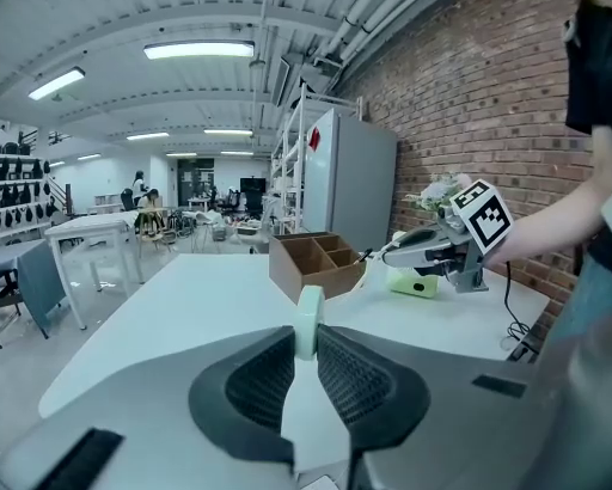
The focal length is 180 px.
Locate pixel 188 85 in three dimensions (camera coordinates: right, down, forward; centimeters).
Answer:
(-204.7, -276.0, 214.7)

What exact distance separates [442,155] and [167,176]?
5889 millimetres

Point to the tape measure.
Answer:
(308, 317)

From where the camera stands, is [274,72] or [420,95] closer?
[420,95]

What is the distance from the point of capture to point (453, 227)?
0.719ft

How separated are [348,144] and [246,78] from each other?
104.75 inches

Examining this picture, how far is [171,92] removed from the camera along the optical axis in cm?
222.4

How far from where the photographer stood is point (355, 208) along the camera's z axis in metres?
1.209

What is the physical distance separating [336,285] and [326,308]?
0.198 ft

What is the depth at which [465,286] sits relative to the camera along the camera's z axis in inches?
9.06

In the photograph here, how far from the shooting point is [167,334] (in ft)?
0.815

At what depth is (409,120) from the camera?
3.543 ft

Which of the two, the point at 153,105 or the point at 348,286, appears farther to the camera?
the point at 153,105

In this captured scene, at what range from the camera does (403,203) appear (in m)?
1.264

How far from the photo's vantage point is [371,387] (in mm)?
72

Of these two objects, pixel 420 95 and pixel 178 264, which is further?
pixel 420 95

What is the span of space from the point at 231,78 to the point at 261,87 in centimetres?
55.5

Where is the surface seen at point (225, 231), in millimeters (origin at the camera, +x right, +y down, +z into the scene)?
(-1581, -262, 3360)
